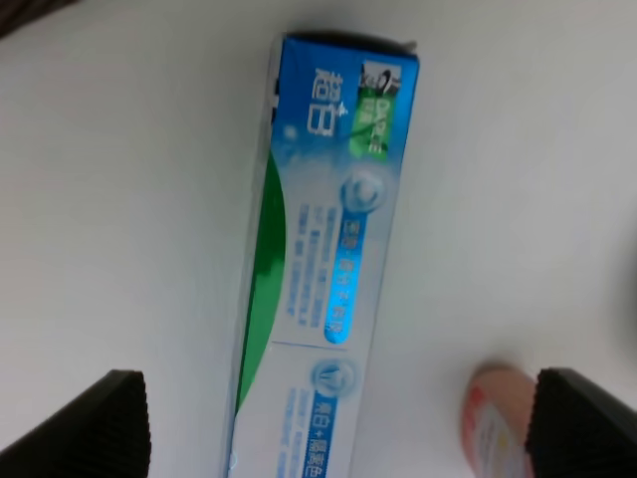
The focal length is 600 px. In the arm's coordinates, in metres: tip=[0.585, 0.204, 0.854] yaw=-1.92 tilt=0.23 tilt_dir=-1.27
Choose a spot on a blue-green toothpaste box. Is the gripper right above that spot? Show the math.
Blue-green toothpaste box: pixel (328, 258)
Going straight down, the gripper lands at: (285, 263)
Error right in the image ≈ 0.015 m
Error up in the image ≈ 0.001 m
Image right, in the arm's axes = (cos(yaw), sin(yaw)) = (cos(-1.92), sin(-1.92)) = (-0.342, -0.940)
Image up, in the arm's axes = (-sin(yaw), cos(yaw)) = (0.940, -0.342)
Move = error right × image right + error up × image up = 0.015 × (-0.342, -0.940) + 0.001 × (0.940, -0.342) = (-0.004, -0.014) m
Goal = tip + move = (0.585, 0.204) + (-0.004, -0.014) = (0.581, 0.190) m
Distance to move = √((-0.004)² + (-0.014)²) = 0.015 m
Lined up (within 0.02 m)? 0.015 < 0.02, so yes
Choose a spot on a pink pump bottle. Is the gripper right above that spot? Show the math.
Pink pump bottle: pixel (493, 418)
Going straight down, the gripper lands at: (285, 263)
Error right in the image ≈ 0.085 m
Error up in the image ≈ -0.073 m
Image right, in the arm's axes = (cos(yaw), sin(yaw)) = (cos(-1.92), sin(-1.92)) = (-0.342, -0.940)
Image up, in the arm's axes = (-sin(yaw), cos(yaw)) = (0.940, -0.342)
Move = error right × image right + error up × image up = 0.085 × (-0.342, -0.940) + (-0.073) × (0.940, -0.342) = (-0.098, -0.055) m
Goal = tip + move = (0.585, 0.204) + (-0.098, -0.055) = (0.487, 0.149) m
Distance to move = √((-0.098)² + (-0.055)²) = 0.112 m
Lined up (within 0.02 m)? 0.112 ≥ 0.02, so no
